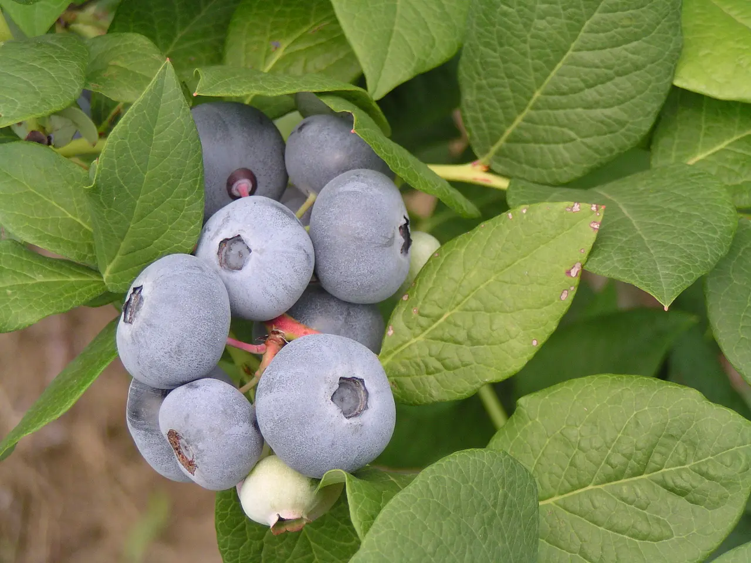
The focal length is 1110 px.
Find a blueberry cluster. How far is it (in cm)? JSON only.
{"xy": [264, 287], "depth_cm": 13.0}
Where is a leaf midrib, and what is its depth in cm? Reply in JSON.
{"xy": [463, 302], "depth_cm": 14.3}
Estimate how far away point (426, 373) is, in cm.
14.5
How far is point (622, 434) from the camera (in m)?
0.142
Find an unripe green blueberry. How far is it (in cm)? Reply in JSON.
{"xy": [284, 495], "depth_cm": 12.9}
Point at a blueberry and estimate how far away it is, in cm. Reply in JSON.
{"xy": [324, 404], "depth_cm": 12.2}
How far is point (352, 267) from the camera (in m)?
0.136
